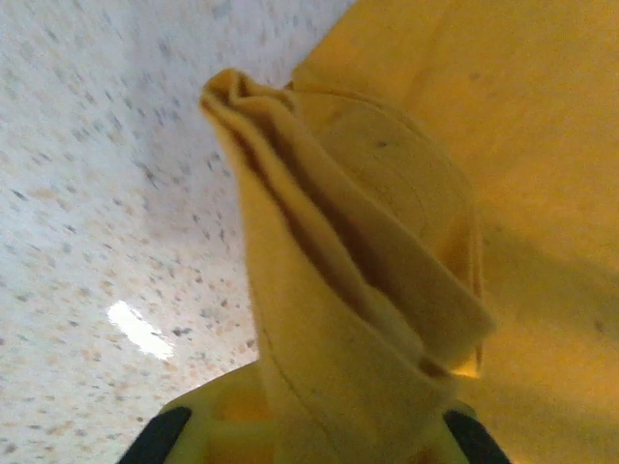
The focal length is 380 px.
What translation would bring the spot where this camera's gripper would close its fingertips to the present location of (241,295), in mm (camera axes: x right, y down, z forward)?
(-27, -11, 47)

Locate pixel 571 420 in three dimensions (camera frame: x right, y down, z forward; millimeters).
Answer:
(108, 78, 154)

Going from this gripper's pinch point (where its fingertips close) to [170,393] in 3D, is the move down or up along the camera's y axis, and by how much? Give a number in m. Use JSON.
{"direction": "down", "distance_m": 0.026}

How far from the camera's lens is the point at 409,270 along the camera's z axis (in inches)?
4.79

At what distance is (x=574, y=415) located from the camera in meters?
0.155

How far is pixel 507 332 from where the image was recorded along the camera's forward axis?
15.2 centimetres

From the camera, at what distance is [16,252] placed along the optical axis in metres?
0.133

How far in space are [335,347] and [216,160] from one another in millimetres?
88

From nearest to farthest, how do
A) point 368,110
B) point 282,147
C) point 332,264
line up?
point 332,264
point 282,147
point 368,110

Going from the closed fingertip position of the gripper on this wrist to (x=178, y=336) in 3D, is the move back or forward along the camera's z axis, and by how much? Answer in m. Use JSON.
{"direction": "forward", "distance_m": 0.046}

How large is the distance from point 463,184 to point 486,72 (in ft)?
0.154

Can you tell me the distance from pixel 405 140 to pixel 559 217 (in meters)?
0.074

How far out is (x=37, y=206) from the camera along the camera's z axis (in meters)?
0.134

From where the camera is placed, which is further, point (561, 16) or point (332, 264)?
point (561, 16)

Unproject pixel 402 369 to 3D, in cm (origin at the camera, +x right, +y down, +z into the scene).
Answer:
(1.8, 2.7, 7.4)

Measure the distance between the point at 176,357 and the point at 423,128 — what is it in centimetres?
12.8

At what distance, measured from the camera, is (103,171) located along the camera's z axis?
13.5 cm

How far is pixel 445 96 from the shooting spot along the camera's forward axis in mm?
149

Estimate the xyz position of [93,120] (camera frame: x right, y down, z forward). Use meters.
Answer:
(-0.078, -0.040, 0.134)

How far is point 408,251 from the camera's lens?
0.122 m

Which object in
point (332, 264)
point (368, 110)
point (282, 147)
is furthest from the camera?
point (368, 110)

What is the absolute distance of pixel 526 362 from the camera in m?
0.153

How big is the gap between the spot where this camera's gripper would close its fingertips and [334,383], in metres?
0.023

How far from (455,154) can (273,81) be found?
0.076m

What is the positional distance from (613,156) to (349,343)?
15.2cm

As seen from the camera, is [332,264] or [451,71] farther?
[451,71]

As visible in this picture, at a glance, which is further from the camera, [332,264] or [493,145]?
[493,145]
